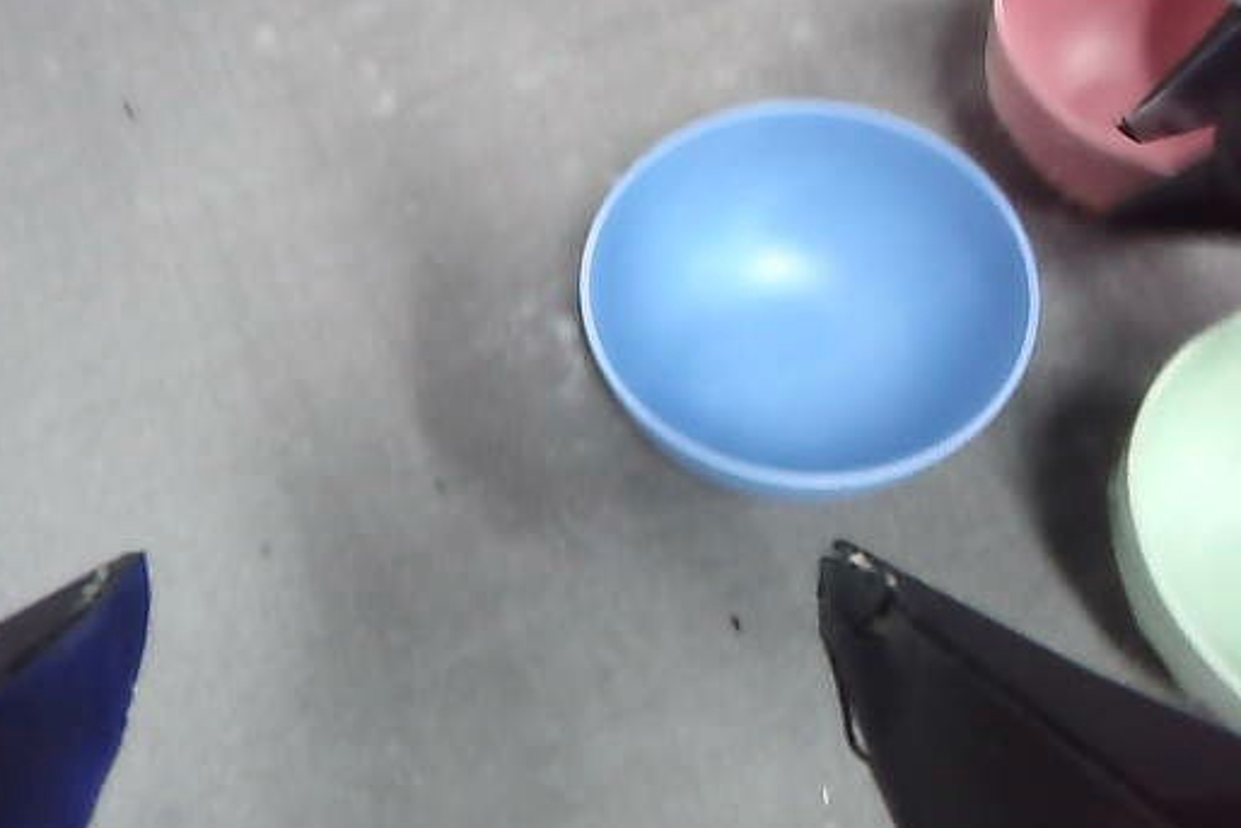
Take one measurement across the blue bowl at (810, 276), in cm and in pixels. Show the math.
True size ≈ 15.0 cm
Edges: (580, 299), (1036, 299)
Size in pixels = 1036 - 580 = 456 px
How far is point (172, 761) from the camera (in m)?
0.406
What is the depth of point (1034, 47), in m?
0.466
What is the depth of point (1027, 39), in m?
0.462
